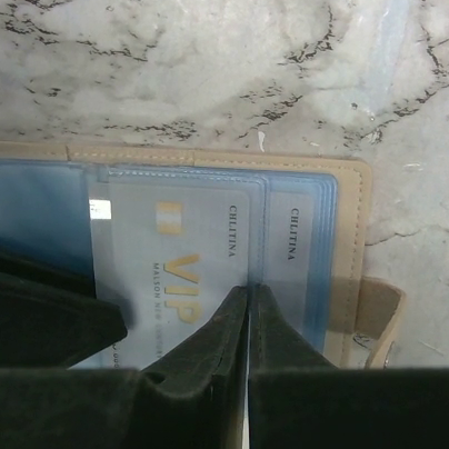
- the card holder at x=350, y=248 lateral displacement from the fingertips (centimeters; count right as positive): 3.4
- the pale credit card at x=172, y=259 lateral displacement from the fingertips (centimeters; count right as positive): -2.8
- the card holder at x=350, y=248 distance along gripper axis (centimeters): 1.3
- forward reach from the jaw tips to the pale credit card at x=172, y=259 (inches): 0.5
